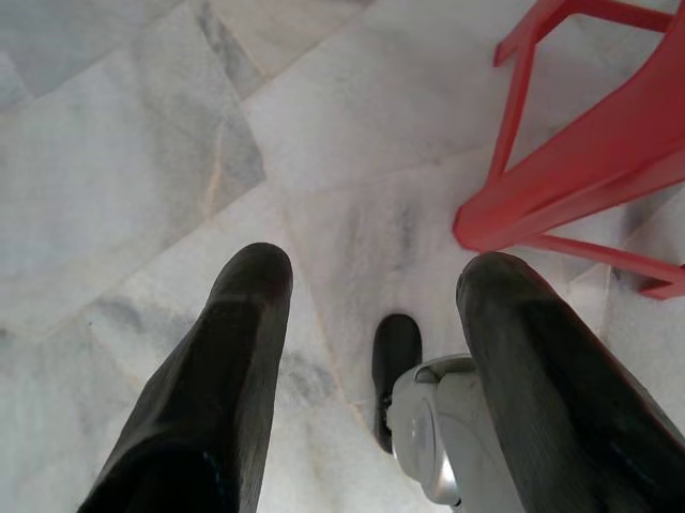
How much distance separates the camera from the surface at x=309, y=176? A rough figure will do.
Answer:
68 cm
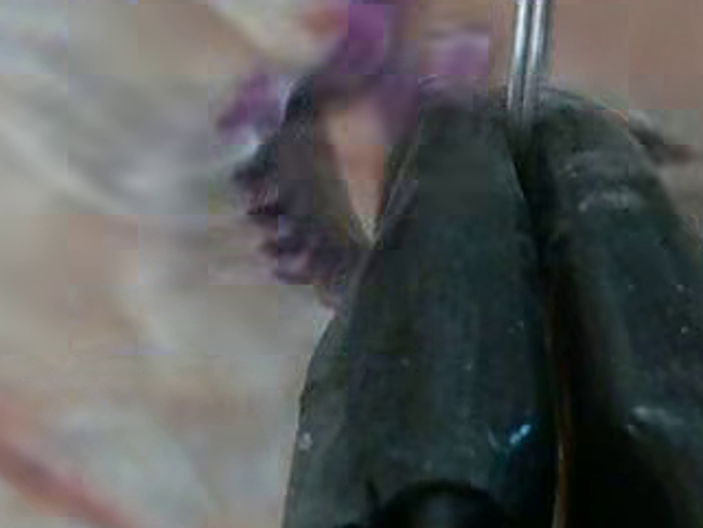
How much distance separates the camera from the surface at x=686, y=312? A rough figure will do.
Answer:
6 cm
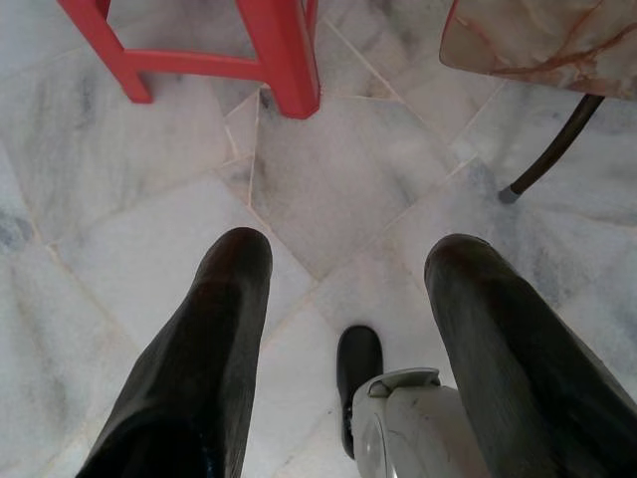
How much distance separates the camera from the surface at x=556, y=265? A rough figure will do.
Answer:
65 cm
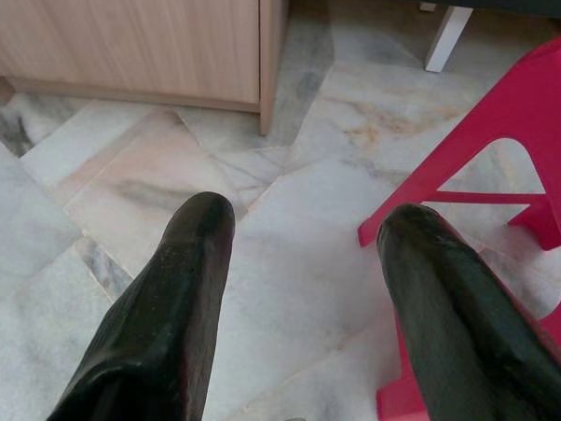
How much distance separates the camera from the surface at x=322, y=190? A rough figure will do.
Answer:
75 cm
